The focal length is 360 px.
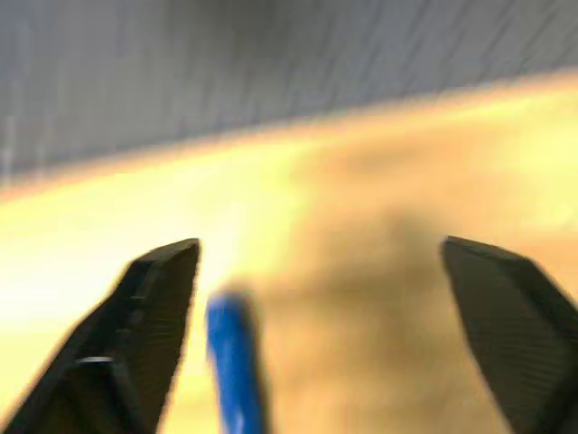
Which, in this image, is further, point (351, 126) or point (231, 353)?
point (351, 126)

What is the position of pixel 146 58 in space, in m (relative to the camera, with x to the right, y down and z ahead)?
(-0.081, -0.091, 0.201)

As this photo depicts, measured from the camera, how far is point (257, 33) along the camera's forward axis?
19.5cm

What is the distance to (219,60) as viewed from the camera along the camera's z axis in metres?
0.207

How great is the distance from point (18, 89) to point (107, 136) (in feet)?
0.177

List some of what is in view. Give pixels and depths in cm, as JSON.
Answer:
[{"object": "screwdriver", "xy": [233, 357], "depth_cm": 16.3}]

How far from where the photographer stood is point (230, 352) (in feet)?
0.536

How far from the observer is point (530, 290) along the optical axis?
6.8cm

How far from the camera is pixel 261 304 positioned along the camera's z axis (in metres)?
0.185

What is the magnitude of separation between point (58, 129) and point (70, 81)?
45mm

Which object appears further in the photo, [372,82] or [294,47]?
[372,82]

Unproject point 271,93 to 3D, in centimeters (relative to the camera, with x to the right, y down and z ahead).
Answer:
(-1.2, -8.2, 23.2)

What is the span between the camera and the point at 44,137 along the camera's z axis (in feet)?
0.794

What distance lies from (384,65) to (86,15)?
16.8 centimetres

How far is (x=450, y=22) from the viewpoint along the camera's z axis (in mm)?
202

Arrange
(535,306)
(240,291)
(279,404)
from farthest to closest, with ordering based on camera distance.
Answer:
(240,291)
(279,404)
(535,306)

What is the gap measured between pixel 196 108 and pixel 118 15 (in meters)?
0.069

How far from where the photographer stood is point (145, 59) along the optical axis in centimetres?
20.1
